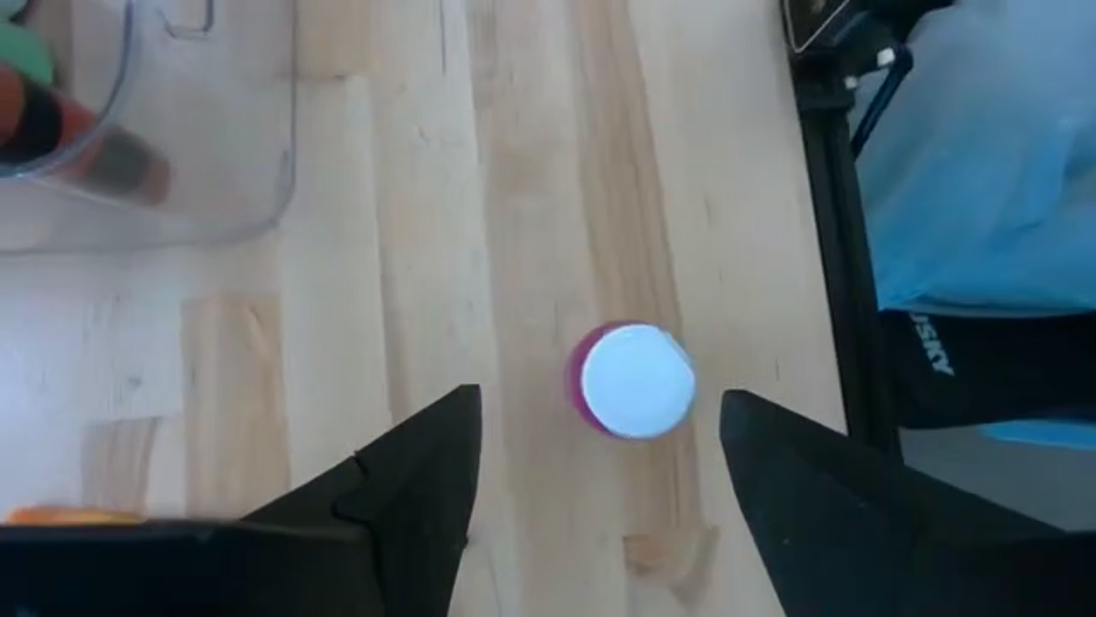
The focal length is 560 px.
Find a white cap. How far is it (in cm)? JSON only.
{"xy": [632, 381], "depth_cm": 13.3}
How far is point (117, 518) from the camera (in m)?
0.23
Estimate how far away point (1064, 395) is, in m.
0.49
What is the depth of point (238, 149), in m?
0.24
